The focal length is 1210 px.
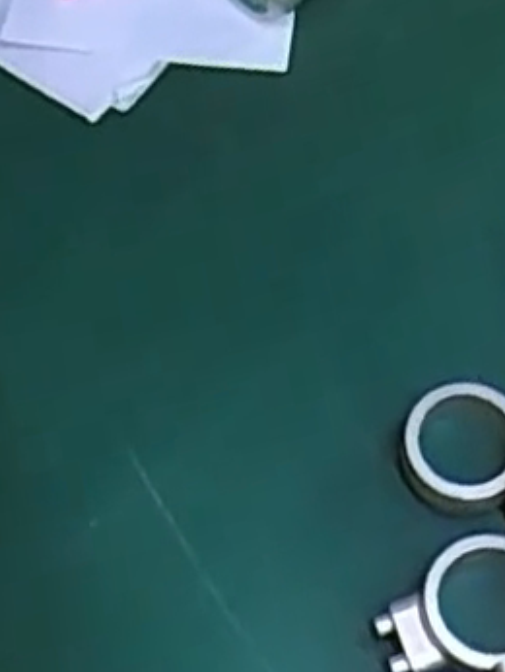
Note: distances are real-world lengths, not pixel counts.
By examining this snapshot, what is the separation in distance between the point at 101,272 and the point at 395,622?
0.364 ft

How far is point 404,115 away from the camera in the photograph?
299 mm

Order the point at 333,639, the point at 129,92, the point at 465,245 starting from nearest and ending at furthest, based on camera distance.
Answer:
the point at 333,639 → the point at 465,245 → the point at 129,92

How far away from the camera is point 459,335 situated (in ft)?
0.868

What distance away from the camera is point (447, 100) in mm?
298

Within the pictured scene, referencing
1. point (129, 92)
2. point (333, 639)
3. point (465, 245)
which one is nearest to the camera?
point (333, 639)

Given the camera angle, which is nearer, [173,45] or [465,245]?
[465,245]

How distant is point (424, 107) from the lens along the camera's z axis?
0.299 m

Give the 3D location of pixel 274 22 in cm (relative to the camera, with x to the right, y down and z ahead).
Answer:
(0.5, -8.1, 31.0)

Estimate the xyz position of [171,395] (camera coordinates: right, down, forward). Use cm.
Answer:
(-1.7, 1.3, 27.2)

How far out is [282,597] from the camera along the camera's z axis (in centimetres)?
24.8

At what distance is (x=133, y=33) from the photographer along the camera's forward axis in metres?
0.314

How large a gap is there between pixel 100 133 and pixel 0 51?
0.123ft

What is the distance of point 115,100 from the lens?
30.9 cm

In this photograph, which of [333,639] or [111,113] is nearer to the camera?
[333,639]

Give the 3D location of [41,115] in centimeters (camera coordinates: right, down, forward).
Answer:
(-5.4, -5.7, 31.4)

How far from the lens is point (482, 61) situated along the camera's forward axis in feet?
0.999

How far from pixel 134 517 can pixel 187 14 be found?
13.4 centimetres

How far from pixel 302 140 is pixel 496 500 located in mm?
107

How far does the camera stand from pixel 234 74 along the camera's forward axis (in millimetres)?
312

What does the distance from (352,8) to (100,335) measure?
0.371 ft

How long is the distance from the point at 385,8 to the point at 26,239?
0.113 meters
